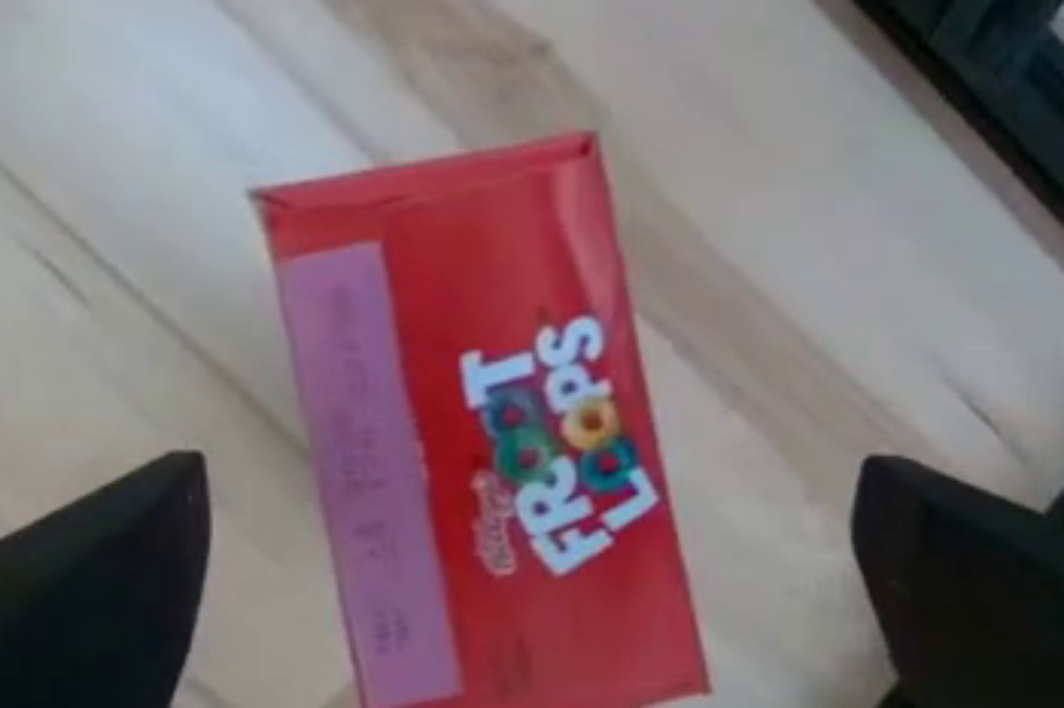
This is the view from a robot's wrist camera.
The pink label is approximately 1.2 cm in width.
The length of the pink label is about 5.6 cm.
